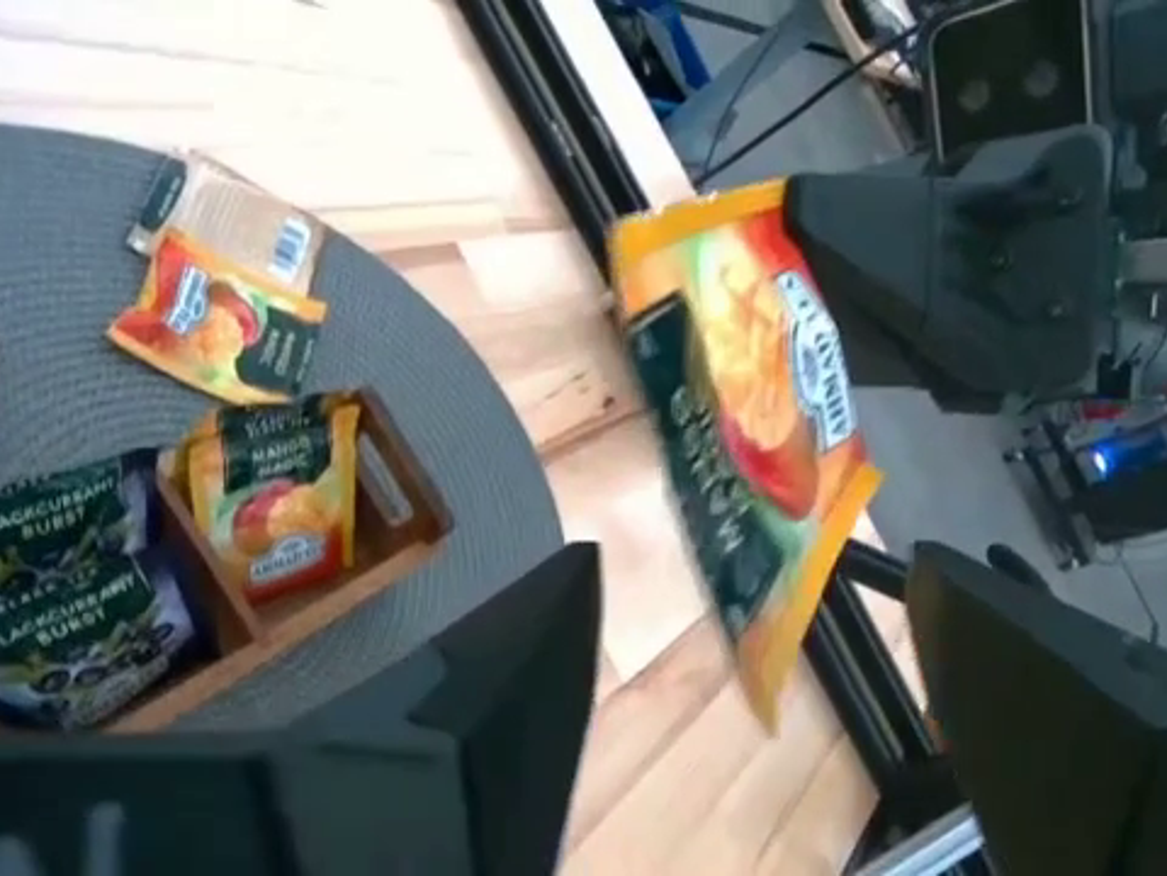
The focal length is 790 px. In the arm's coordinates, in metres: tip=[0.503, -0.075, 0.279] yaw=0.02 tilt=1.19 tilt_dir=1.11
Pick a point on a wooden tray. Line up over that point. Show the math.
Wooden tray: pixel (402, 512)
Spot straight below the gripper: (92, 820)
Offset right in the image ≈ 0.055 m
Offset up in the image ≈ 0.124 m
Image right, in the arm's axes = (cos(yaw), sin(yaw)) = (cos(0.02), sin(0.02)) = (1.000, 0.020)
Image up, in the arm's axes = (-sin(yaw), cos(yaw)) = (-0.020, 1.000)
Move = offset right · image right + offset up · image up = 0.055 · (1.000, 0.020) + 0.124 · (-0.020, 1.000) = (0.053, 0.125) m
Goal = tip + move = (0.503, -0.075) + (0.053, 0.125) = (0.556, 0.050) m
Length of the move = √(0.053² + 0.125²) = 0.136 m
Already lined up (within 0.02 m)? 0.136 ≥ 0.02, so no
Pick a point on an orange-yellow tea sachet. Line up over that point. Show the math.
Orange-yellow tea sachet: pixel (220, 327)
Spot straight below the gripper: (92, 820)
Offset right in the image ≈ -0.030 m (measured in the arm's xy plane; from this camera angle, the point appears right of the landing spot)
Offset up in the image ≈ 0.194 m
Image right, in the arm's axes = (cos(yaw), sin(yaw)) = (cos(0.02), sin(0.02)) = (1.000, 0.020)
Image up, in the arm's axes = (-sin(yaw), cos(yaw)) = (-0.020, 1.000)
Move = offset right · image right + offset up · image up = -0.030 · (1.000, 0.020) + 0.194 · (-0.020, 1.000) = (-0.034, 0.193) m
Goal = tip + move = (0.503, -0.075) + (-0.034, 0.193) = (0.469, 0.118) m
Length of the move = √((-0.034)² + 0.193²) = 0.196 m
Already lined up (within 0.02 m)? 0.196 ≥ 0.02, so no
